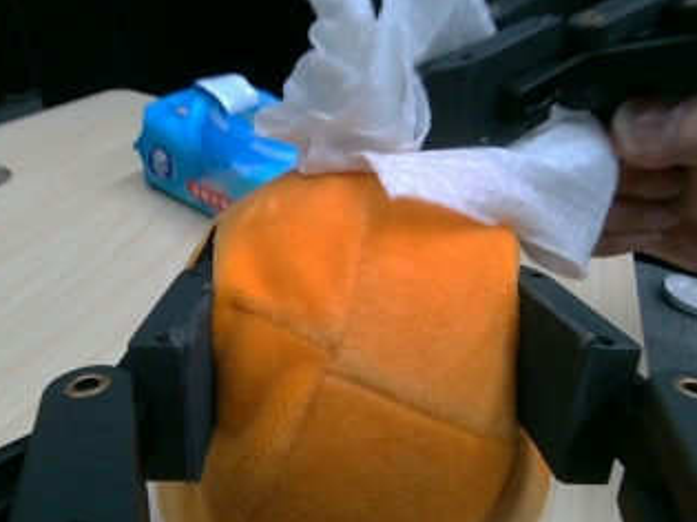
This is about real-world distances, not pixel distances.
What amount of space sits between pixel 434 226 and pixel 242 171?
26.6 centimetres

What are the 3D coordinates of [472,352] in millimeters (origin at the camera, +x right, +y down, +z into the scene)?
(20, 15, 81)

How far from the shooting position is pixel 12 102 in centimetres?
205.9

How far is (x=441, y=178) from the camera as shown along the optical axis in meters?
0.091

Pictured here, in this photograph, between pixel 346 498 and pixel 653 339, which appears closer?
pixel 346 498

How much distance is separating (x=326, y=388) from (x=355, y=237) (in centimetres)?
2.6

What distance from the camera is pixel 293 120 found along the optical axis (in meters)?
0.107

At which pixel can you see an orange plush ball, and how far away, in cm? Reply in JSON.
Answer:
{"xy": [361, 339], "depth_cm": 7.6}

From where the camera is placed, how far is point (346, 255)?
0.266 feet

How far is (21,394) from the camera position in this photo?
22.8cm

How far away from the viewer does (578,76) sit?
0.384 ft

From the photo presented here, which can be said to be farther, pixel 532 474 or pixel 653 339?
pixel 653 339

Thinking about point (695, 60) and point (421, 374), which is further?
point (695, 60)

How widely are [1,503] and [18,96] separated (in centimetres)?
262.3

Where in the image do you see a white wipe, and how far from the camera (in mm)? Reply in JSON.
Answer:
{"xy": [421, 129], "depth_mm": 105}

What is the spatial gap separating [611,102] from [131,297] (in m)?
0.270

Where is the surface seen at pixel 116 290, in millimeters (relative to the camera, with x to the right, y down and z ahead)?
(-148, 19, 297)

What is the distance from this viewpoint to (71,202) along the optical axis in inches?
14.63

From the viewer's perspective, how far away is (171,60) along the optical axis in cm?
125.5
